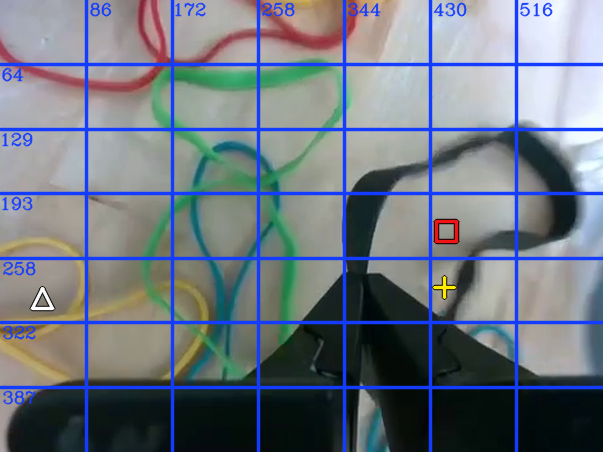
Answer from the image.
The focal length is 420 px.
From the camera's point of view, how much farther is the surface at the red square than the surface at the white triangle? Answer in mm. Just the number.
46

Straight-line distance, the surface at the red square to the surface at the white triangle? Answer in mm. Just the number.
144

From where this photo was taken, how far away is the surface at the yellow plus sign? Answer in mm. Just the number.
168

